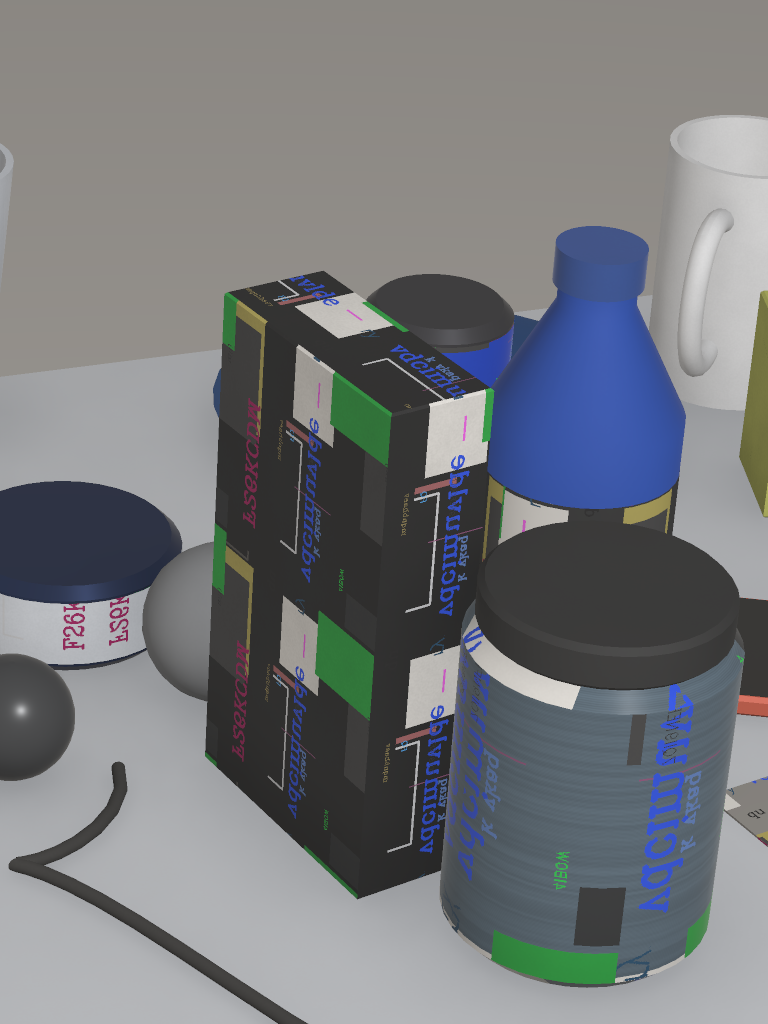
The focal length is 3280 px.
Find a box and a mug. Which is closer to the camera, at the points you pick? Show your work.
Box: at (342, 573), depth ≈ 101.9 cm
Mug: at (712, 257), depth ≈ 132.2 cm
Compare the depths: 101.9 < 132.2
Answer: box
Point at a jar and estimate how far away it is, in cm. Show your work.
Location: (591, 752)
Edges: (557, 984), (618, 523)
Span in pixels = sqrt((618 - 557)^2 + (984 - 523)^2) = 465 px
True span ≈ 14.5 cm
Depth = focal length * true span / span in pixels = 3280 * 14.5 / 465 = 102.3 cm
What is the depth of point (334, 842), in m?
1.06
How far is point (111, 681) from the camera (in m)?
1.17
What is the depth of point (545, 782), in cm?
98.6
